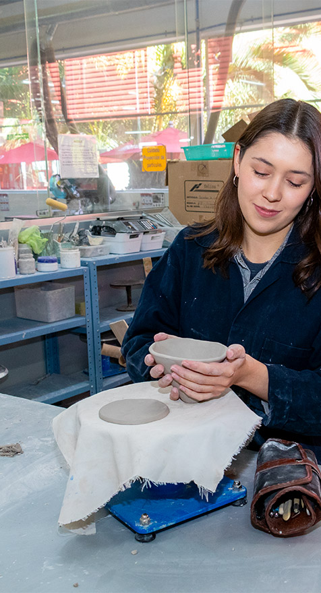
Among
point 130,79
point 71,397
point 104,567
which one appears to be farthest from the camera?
point 130,79

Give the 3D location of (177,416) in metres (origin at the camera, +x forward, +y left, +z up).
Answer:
(0.93, -0.03, -0.19)

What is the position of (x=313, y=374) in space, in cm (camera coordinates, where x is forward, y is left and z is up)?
(118, -31, -16)

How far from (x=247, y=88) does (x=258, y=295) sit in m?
4.55

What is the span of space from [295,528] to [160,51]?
4544 millimetres

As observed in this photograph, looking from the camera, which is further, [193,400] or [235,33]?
[235,33]

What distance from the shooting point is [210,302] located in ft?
4.64

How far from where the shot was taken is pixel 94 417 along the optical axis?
904 mm

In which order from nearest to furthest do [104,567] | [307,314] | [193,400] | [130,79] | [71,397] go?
1. [104,567]
2. [193,400]
3. [307,314]
4. [71,397]
5. [130,79]

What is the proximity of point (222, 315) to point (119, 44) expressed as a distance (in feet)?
12.3

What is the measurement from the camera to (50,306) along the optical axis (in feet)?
10.5

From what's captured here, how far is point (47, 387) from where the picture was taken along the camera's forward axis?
3.39 meters

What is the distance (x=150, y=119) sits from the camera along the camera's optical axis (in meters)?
4.69

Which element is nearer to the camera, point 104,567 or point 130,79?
point 104,567

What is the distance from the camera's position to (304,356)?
4.30 feet

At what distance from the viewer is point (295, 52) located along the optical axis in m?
5.47

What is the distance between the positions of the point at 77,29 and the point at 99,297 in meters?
2.04

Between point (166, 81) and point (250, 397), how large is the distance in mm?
4066

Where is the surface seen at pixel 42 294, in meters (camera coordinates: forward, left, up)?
(3.20, 0.66, 0.01)

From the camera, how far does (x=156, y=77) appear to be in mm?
4734

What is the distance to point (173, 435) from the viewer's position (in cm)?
85

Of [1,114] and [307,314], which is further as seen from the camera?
[1,114]

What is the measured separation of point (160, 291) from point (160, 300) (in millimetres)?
29
